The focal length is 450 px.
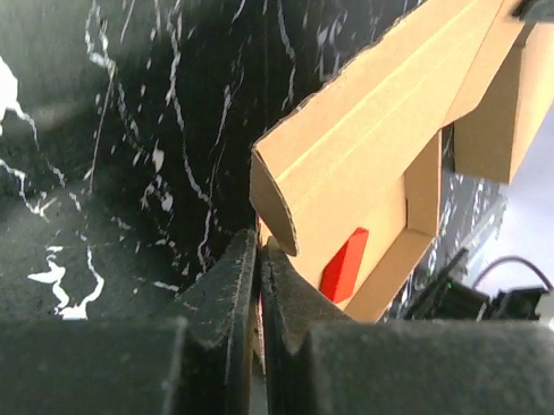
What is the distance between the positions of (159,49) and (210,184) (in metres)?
0.07

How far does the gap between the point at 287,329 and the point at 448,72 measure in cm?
20.3

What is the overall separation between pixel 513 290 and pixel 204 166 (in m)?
0.53

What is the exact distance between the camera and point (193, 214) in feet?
0.71

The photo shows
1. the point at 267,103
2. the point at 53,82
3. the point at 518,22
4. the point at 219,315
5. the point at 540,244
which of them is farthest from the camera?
the point at 540,244

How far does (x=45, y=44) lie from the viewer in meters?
0.14

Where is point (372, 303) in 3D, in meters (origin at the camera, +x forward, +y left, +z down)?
(0.392, -0.083, 0.083)

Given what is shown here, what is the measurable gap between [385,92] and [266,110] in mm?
74

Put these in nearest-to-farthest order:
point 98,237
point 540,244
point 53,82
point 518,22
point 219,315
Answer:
point 219,315 < point 53,82 < point 98,237 < point 518,22 < point 540,244

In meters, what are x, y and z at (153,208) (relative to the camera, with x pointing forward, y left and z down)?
(0.196, 0.055, 0.000)

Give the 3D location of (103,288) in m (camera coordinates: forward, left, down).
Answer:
(0.190, 0.074, 0.035)

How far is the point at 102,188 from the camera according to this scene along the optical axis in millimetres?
173

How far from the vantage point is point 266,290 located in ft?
0.32

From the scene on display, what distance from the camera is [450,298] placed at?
2.044 ft

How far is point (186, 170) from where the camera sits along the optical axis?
0.20 m

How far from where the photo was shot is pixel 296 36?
233 millimetres

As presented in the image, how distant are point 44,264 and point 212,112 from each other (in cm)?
9.6

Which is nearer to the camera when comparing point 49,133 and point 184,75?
point 49,133

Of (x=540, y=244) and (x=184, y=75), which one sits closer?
(x=184, y=75)

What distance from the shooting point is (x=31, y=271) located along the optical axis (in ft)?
0.53

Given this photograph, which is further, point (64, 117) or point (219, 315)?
point (64, 117)

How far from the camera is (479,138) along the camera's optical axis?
1.534 feet

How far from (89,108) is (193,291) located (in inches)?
3.84
